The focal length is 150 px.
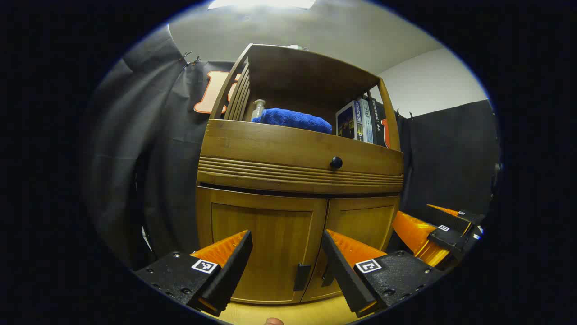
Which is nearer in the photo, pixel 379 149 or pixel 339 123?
pixel 379 149

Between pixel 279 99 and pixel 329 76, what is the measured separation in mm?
302

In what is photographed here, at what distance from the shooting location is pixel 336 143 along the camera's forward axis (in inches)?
12.13

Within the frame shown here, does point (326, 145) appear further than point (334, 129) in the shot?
No

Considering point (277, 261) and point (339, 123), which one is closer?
point (277, 261)

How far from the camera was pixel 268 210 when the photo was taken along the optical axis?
0.27 metres

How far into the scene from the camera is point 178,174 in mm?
554

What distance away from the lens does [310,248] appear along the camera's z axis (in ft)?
0.92

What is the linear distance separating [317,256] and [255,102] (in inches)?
24.81

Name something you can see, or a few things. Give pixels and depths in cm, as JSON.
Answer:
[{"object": "shoe cabinet", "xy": [299, 180], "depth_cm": 27.8}]

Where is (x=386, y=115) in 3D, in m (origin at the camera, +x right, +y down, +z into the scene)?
(0.372, -0.211, 0.421)

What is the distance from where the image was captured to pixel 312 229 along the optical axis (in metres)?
0.28

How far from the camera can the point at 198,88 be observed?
22.95 inches

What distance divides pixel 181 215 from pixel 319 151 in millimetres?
728

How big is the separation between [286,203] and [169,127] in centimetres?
67.8

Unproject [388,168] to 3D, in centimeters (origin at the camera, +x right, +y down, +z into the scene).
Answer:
(28.4, 1.1, 33.4)

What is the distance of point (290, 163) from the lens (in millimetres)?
279

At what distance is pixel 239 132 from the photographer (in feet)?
0.87
